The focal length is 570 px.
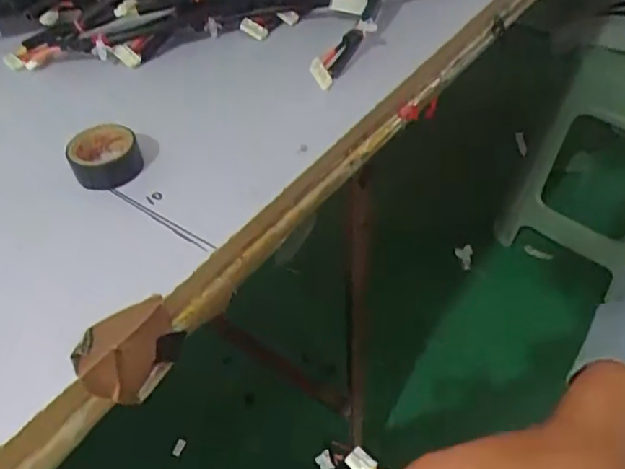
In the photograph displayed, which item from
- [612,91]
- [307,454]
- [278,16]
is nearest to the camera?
[278,16]

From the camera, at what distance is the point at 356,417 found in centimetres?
82.8

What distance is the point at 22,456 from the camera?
0.242 meters

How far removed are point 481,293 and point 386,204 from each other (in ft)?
1.123

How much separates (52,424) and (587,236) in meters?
1.091

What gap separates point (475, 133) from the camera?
126.8 centimetres

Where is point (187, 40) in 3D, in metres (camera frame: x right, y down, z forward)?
(-0.100, -0.156, 0.460)

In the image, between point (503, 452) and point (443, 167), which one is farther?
point (443, 167)

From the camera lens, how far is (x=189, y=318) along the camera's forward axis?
0.296 metres

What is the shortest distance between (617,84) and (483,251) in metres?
0.469

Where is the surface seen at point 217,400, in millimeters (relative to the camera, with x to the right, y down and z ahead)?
(-182, 319, 1103)

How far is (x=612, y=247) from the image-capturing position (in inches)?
44.34

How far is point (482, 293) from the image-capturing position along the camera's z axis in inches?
55.16

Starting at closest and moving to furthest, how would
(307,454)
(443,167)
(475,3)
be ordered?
(475,3) < (307,454) < (443,167)

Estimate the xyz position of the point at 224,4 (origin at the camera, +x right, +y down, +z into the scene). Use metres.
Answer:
(-0.067, -0.176, 0.441)

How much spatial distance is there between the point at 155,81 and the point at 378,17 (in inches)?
7.87

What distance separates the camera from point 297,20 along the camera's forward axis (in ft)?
1.534

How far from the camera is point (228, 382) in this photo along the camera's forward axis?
1100 millimetres

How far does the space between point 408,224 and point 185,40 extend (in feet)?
3.124

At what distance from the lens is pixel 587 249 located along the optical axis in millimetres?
1133

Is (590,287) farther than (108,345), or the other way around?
(590,287)

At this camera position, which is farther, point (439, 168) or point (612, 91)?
point (439, 168)
